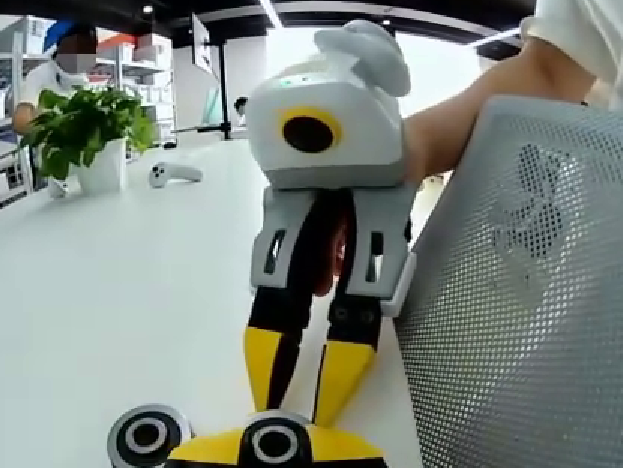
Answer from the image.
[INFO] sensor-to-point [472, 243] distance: 0.199 m
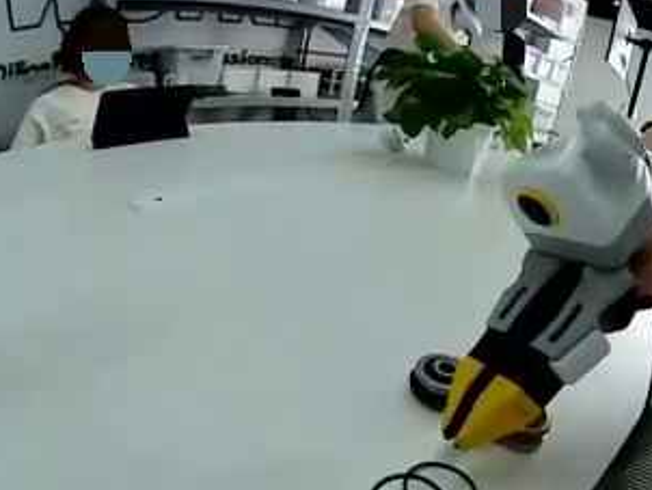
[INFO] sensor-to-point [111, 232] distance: 0.504 m
